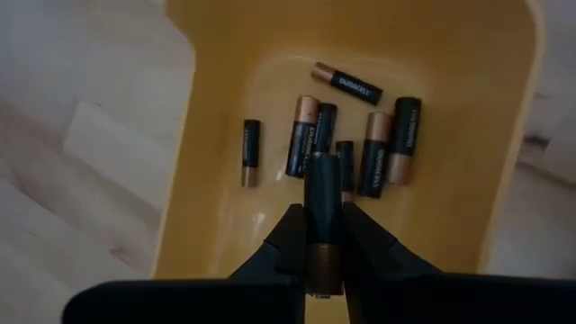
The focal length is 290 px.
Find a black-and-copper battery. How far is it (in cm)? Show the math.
Location: (304, 118)
Edges: (296, 176), (310, 96)
Apparent size = √((310 - 296)² + (176 - 96)²) = 81 px
Actual size ≈ 4.9 cm
Depth = focal length × actual size / apparent size = 290 × 4.9 / 81 = 17.5 cm
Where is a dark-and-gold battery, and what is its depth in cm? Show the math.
Location: (409, 103)
Edges: (397, 183), (409, 97)
Apparent size = √((409 - 397)² + (183 - 97)²) = 87 px
Actual size ≈ 4.8 cm
Depth = focal length × actual size / apparent size = 290 × 4.8 / 87 = 16.0 cm
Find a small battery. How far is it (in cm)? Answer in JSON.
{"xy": [327, 108], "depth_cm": 17.6}
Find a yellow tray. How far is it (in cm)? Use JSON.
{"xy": [445, 50], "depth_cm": 14.2}
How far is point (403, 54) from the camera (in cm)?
16.6
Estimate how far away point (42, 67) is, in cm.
24.3
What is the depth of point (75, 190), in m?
0.24
